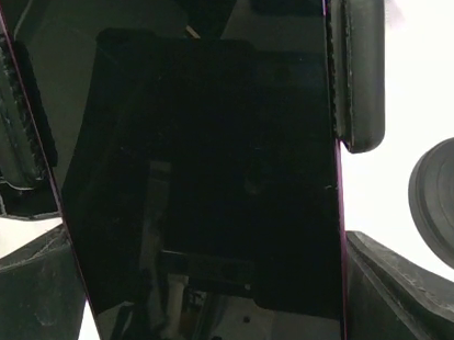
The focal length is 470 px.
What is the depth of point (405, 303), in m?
0.093
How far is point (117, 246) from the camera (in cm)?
12.0
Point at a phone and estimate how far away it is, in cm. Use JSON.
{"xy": [171, 34], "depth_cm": 9.8}
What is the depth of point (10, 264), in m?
0.106
